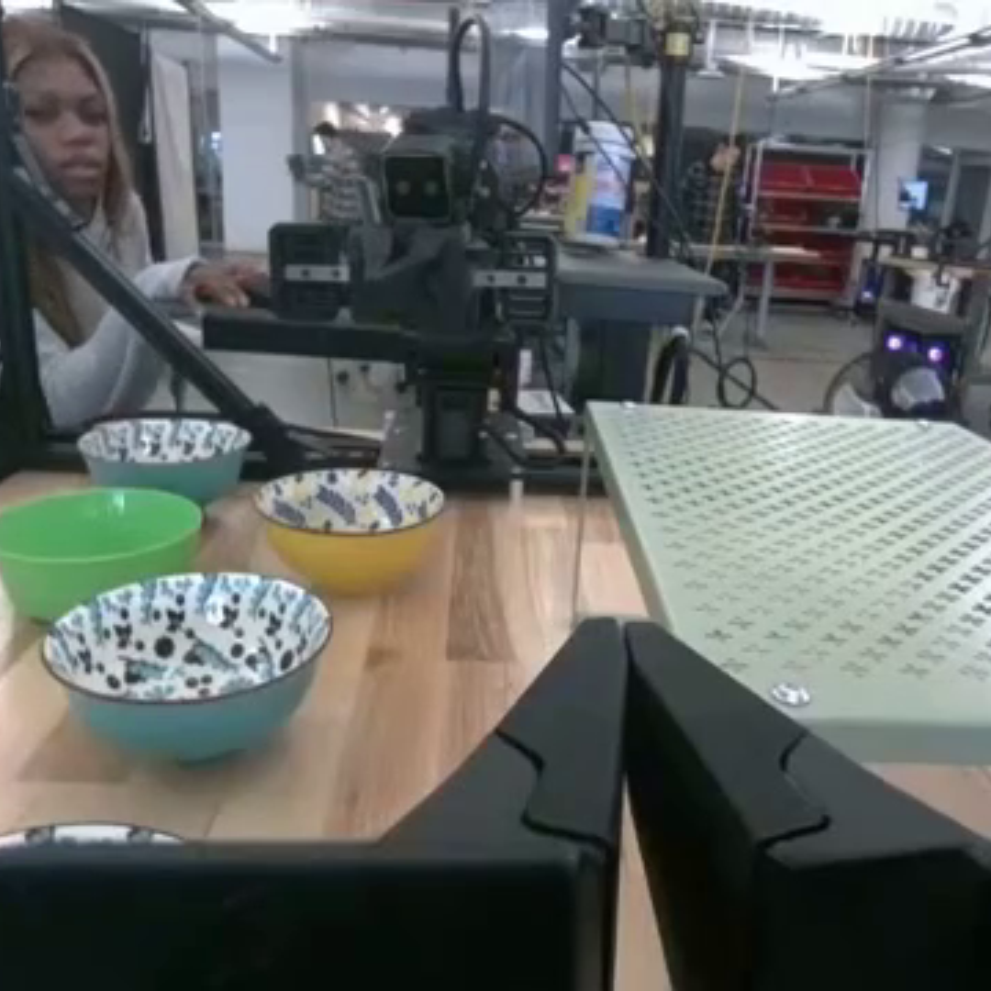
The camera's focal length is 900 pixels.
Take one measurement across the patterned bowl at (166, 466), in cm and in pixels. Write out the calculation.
Physical size ~ 12.3 cm
Edges: (81, 439), (241, 466)
Apparent size = sqrt((241 - 81)**2 + (466 - 439)**2) = 162 px
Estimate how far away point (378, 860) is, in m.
0.035
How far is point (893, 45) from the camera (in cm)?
404.5
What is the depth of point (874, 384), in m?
3.699
